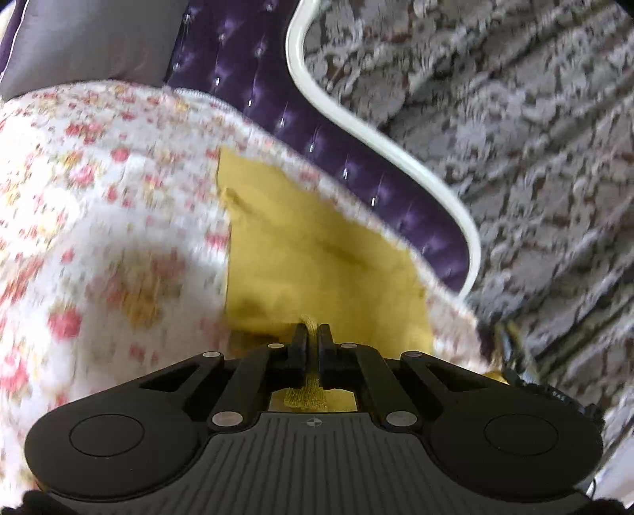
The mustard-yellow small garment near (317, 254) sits 15.2 in from the camera.
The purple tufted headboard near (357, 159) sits 24.3 in from the camera.
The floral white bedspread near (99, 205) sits 7.8 in from the camera.
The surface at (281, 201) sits 16.3 in from the camera.
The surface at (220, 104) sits 20.9 in from the camera.
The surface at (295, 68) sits 22.2 in from the camera.
